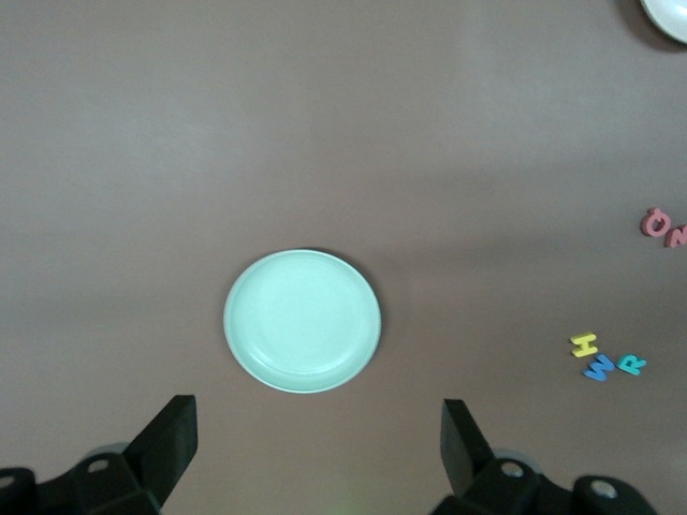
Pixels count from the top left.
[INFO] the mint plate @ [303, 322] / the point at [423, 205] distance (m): 0.221
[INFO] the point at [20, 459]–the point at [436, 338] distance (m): 0.618
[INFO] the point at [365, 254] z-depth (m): 0.546
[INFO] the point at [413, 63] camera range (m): 0.493
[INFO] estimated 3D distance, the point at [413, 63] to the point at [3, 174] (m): 0.511
